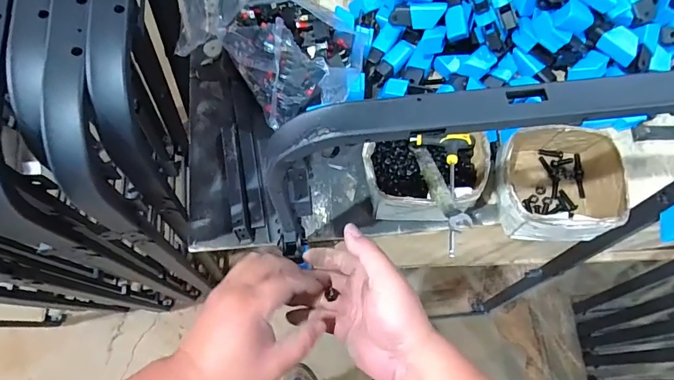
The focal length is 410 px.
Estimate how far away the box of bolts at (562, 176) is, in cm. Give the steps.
Edges: (496, 183), (626, 182)
True size ~ 18.1 cm
Apparent size = sqrt((626 - 496)**2 + (183 - 182)**2) = 130 px
Depth = focal length * true size / apparent size = 410 * 18.1 / 130 = 57.1 cm
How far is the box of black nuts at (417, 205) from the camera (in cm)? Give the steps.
Edges: (367, 184), (490, 172)
True size ~ 17.2 cm
Apparent size = sqrt((490 - 367)**2 + (184 - 172)**2) = 124 px
Depth = focal length * true size / apparent size = 410 * 17.2 / 124 = 56.9 cm
